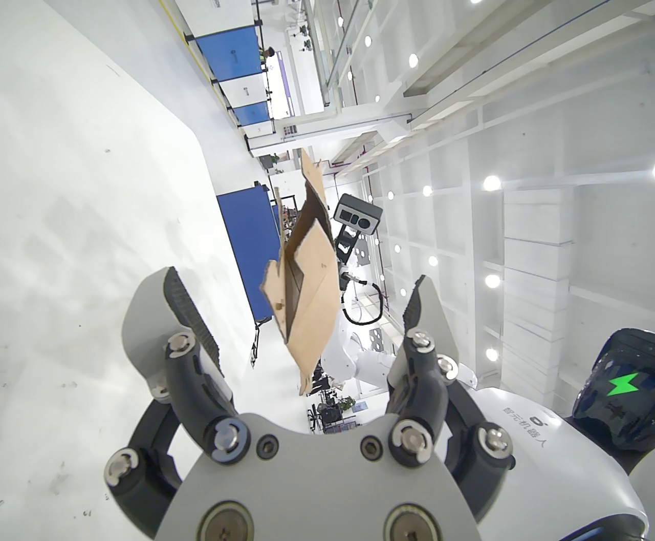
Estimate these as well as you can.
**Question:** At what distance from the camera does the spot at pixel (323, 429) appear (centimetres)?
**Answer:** 582 centimetres from the camera.

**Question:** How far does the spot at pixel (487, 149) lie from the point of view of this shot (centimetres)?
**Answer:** The depth is 444 centimetres.

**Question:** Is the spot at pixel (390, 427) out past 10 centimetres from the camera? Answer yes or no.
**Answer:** No.

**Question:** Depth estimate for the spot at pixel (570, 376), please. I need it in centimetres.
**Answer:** It's 376 centimetres away.

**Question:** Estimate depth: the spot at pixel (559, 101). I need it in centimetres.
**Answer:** About 310 centimetres.

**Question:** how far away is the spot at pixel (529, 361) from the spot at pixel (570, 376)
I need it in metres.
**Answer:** I get 0.65 metres.

